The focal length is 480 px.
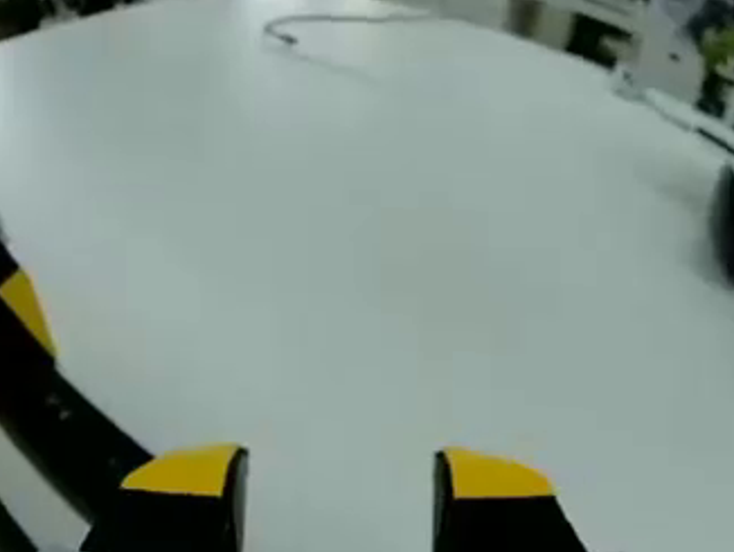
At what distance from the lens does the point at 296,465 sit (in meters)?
0.20

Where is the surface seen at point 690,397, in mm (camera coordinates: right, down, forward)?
(210, 85, 253)

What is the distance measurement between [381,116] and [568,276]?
0.891ft

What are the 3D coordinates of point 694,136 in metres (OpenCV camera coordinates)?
(0.591, -0.227, 0.681)

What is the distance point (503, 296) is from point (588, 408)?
95mm

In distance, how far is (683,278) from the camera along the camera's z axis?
350 millimetres

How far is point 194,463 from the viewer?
3.62 inches

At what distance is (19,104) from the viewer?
1.372ft

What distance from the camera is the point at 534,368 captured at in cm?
26.2

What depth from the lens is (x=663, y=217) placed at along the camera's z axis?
423 millimetres

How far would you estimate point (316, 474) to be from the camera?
0.20m

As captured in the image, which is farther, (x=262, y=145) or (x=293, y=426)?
(x=262, y=145)

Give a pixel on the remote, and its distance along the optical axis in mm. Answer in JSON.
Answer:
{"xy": [61, 415], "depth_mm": 180}

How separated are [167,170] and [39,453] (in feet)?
0.83

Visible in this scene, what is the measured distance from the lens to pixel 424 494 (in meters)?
0.20

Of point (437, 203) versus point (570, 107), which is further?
point (570, 107)

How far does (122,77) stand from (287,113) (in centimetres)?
23.4

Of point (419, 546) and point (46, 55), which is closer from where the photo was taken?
point (419, 546)
